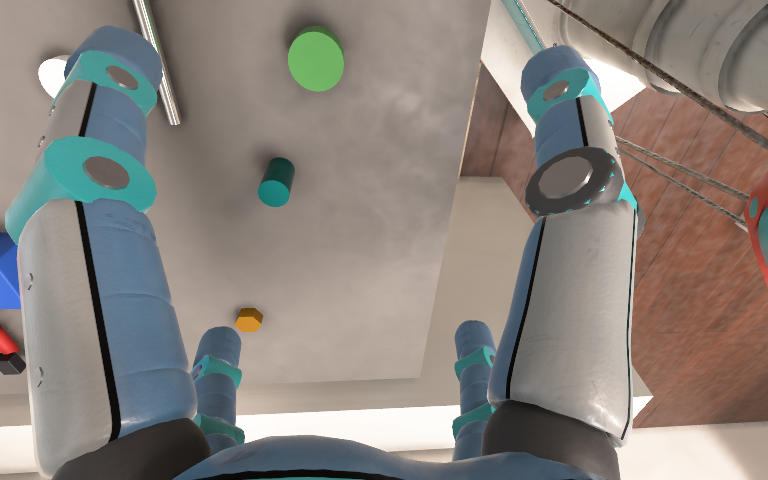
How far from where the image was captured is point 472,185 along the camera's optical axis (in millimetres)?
1187

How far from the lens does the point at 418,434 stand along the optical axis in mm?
646

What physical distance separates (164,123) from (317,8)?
0.524 ft

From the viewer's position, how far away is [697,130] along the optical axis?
1.197m

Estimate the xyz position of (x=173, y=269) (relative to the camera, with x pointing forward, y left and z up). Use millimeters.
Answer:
(411, 232, -32)

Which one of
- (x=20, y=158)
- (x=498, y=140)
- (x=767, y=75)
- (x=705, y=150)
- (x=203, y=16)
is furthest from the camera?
(x=705, y=150)

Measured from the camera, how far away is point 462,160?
1.178m

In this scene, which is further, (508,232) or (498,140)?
(498,140)

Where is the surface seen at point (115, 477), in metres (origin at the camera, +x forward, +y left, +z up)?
(0.037, 0.027, -0.024)

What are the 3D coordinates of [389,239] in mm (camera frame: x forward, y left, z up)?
(409, -6, 1)

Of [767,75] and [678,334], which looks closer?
[767,75]

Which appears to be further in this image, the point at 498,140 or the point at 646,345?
the point at 646,345

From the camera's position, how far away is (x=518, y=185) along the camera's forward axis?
127.1cm

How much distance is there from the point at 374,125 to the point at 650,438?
3075 millimetres

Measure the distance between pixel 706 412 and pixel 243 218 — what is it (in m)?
3.237

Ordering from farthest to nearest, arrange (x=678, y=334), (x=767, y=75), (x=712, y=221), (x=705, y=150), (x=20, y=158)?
(x=678, y=334) → (x=712, y=221) → (x=705, y=150) → (x=767, y=75) → (x=20, y=158)

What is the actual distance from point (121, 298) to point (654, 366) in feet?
8.490

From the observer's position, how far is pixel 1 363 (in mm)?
444

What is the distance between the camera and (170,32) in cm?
27.6

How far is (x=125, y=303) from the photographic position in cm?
4.7

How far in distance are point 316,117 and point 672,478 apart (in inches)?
120.32

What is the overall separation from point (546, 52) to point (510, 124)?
3.748 feet

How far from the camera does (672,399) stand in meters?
2.282
